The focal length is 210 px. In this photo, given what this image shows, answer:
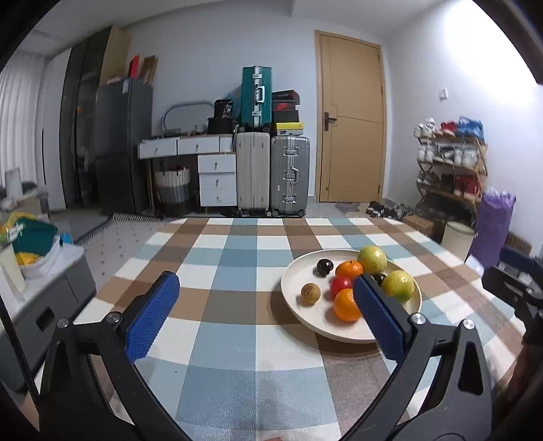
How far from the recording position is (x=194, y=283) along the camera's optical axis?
0.286m

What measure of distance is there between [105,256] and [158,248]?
112.9 centimetres

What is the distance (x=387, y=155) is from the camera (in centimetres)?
227.6

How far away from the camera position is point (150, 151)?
64.63 inches

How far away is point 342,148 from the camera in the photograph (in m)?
2.247

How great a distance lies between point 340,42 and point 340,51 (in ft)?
0.481

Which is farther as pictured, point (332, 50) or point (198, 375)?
point (332, 50)

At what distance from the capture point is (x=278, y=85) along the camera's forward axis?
6.518ft

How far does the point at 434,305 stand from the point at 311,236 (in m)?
0.301

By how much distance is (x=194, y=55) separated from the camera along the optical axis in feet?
5.884

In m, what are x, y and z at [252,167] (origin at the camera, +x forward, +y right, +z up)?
(1.789, -0.122, 0.400)

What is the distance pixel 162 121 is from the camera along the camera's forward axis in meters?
2.012

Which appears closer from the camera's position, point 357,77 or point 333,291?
point 333,291

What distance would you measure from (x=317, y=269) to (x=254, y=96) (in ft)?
5.690

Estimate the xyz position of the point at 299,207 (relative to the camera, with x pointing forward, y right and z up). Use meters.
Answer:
(1.904, 0.303, 0.049)

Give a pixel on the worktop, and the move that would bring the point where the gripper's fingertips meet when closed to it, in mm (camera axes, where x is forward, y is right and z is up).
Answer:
[238,244], offset (284, -57, -29)

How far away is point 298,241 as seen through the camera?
0.436 m

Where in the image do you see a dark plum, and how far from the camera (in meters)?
(324, 266), 0.303 meters

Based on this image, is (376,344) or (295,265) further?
(295,265)
